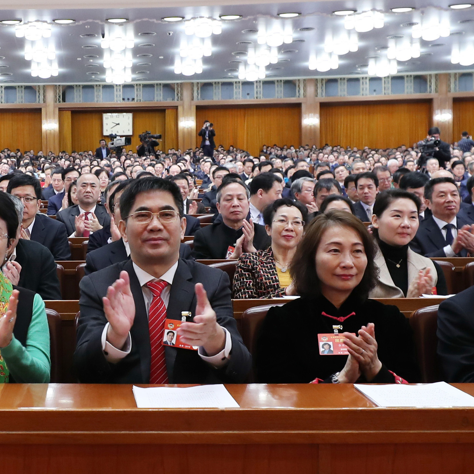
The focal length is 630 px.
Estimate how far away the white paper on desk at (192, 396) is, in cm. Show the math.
Edge pixels: (134, 396), (232, 396)
Real span ≈ 23.1 cm
Span in the image = 232 − 134 = 98 px
Depth = focal length × real span / span in the image = 630 × 23.1 / 98 = 148.5 cm
